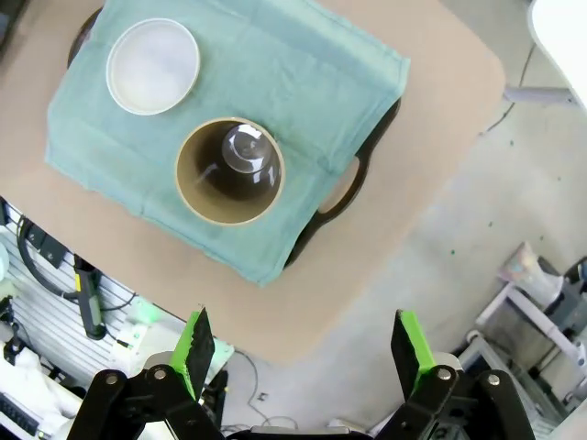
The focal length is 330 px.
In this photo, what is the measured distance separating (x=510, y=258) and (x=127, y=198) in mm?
1757

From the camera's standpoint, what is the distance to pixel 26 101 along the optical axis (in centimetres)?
35.6

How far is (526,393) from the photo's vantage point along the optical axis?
1.180 metres

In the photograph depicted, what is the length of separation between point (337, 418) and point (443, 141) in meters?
1.940

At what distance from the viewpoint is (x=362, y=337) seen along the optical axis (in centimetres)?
162.2

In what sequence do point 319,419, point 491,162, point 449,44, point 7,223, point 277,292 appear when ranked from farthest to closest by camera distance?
1. point 319,419
2. point 491,162
3. point 7,223
4. point 277,292
5. point 449,44

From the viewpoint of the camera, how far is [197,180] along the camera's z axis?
293mm

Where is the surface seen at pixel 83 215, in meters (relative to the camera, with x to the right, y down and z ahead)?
(-0.315, -0.019, 0.425)

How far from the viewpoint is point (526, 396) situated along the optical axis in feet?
3.734

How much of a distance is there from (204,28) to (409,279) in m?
1.425

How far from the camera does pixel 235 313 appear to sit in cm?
49.0

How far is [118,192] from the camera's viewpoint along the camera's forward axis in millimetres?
398

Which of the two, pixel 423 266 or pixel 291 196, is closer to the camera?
pixel 291 196

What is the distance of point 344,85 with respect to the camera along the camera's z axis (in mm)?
372

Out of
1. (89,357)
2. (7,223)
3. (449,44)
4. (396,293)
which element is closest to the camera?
(449,44)

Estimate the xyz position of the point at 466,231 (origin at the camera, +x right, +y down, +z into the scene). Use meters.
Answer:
(0.815, 0.012, 1.432)

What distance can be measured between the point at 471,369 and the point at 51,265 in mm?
1933

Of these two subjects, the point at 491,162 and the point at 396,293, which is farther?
the point at 396,293

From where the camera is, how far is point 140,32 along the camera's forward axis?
0.301m

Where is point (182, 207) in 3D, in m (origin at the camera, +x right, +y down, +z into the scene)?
(-0.144, -0.027, 0.409)

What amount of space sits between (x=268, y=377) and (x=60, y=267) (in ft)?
4.461

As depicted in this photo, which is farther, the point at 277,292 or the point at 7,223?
the point at 7,223

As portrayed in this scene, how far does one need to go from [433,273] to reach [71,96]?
1.559 meters
